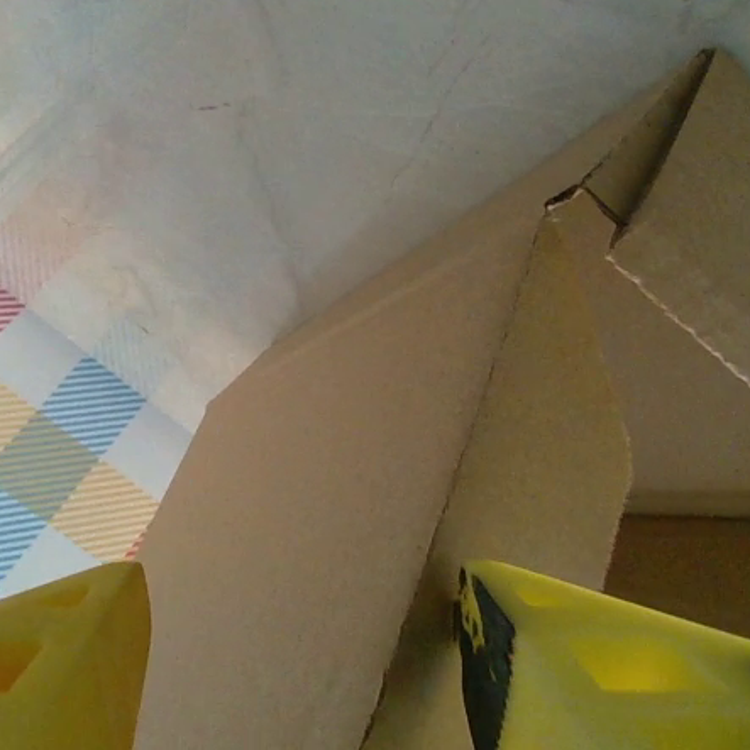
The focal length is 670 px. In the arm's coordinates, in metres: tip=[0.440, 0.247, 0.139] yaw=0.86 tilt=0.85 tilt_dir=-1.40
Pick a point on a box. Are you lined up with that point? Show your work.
Box: pixel (698, 280)
Where the gripper would land if lowered straight down: (585, 169)
Offset right in the picture ≈ 0.025 m
Offset up in the picture ≈ 0.009 m (measured parallel to the ground, though from here the point appears below the landing spot)
Picture right, in the arm's axes = (cos(yaw), sin(yaw)) = (cos(0.86), sin(0.86)) = (0.652, 0.758)
Picture up, in the arm's axes = (-sin(yaw), cos(yaw)) = (-0.758, 0.652)
Move = offset right × picture right + offset up × picture up = 0.025 × (0.652, 0.758) + 0.009 × (-0.758, 0.652) = (0.009, 0.025) m
Goal = tip + move = (0.440, 0.247) + (0.009, 0.025) = (0.449, 0.272) m
Length of the move = √(0.009² + 0.025²) = 0.027 m
Lined up (within 0.02 m)? 0.027 ≥ 0.02, so no
